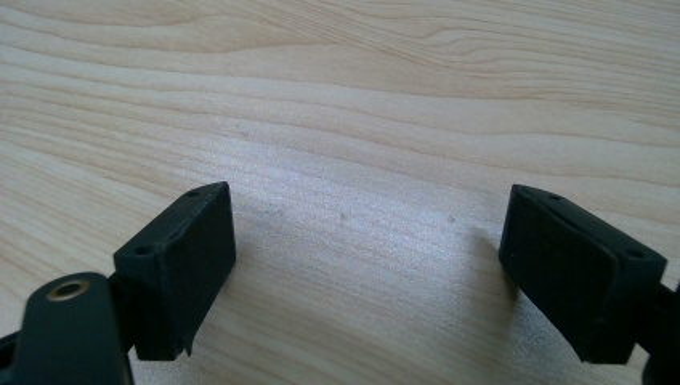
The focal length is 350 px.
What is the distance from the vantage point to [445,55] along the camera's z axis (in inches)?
5.50

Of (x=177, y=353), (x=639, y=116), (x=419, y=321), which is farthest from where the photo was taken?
(x=639, y=116)

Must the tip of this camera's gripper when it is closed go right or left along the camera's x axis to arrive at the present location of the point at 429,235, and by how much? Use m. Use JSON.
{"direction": "right", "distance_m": 0.018}

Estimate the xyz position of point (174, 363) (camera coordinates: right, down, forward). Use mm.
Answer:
(-42, 44, 88)

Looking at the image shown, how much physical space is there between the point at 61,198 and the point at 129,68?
57 millimetres

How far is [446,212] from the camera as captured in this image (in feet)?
0.353

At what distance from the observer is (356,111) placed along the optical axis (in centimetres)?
12.6

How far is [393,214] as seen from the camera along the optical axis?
0.107 m

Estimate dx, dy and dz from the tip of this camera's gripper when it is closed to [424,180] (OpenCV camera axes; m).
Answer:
(0.019, -0.010, 0.000)

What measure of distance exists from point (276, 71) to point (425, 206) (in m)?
0.077

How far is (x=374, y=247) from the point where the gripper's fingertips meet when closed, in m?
0.014

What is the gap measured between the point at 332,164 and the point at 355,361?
59 millimetres

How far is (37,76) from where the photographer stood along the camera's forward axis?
0.133 meters

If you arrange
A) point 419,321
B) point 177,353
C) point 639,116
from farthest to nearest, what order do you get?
point 639,116 → point 419,321 → point 177,353

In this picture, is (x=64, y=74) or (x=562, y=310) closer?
(x=562, y=310)

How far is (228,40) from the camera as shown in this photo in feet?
0.469

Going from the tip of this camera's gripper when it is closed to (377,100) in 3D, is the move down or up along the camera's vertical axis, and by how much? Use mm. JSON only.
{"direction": "up", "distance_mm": 40}

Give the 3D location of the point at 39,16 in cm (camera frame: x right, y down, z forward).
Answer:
(-12.9, -7.6, 14.9)

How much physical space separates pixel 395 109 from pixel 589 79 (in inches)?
3.08

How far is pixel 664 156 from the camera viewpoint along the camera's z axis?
118 mm

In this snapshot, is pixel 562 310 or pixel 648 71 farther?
pixel 648 71

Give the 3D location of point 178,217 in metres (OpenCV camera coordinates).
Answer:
(-0.032, 0.005, 0.069)

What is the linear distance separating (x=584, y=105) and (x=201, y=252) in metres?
0.139

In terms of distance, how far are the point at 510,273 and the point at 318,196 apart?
2.33 inches

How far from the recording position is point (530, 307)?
0.311 ft

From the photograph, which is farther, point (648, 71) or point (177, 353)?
point (648, 71)

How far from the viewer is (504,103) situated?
12.8 centimetres
